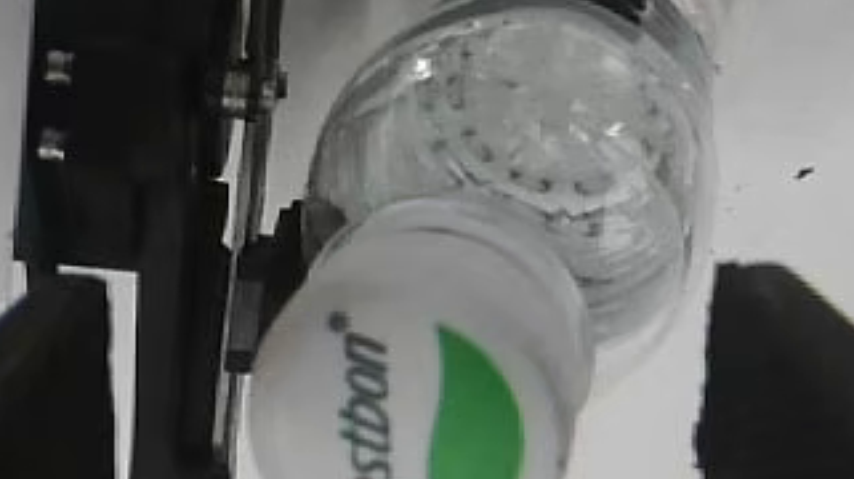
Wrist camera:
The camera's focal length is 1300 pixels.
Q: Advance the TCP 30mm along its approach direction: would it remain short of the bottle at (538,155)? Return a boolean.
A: True
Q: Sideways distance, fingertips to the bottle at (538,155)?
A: 0.018m to the right
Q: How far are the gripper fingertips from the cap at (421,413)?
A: 0.007m
